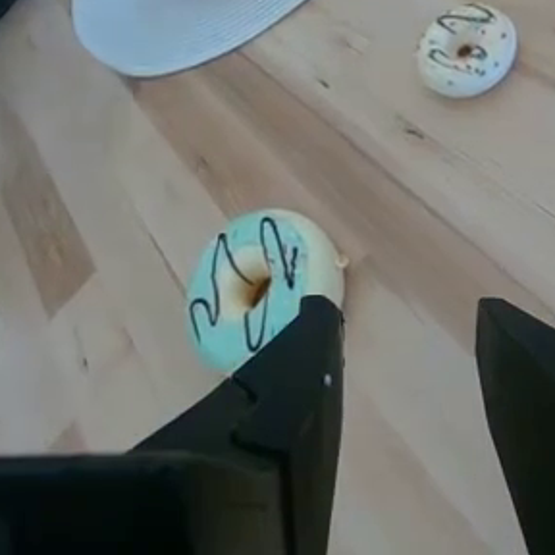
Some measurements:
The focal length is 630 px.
What's the spatial distance between the tiny white donut at pixel 467,47 and the tiny pale donut at pixel 268,264? Write numbers in words. fourteen centimetres
I'm about to grab the tiny white donut at pixel 467,47. How wide is it? Write numbers in words. five centimetres
how far away is the tiny white donut at pixel 467,47 from the camera in this shot
Write numbers in words. thirty centimetres
distance camera the tiny pale donut at pixel 268,264
Write numbers in words. twenty-nine centimetres
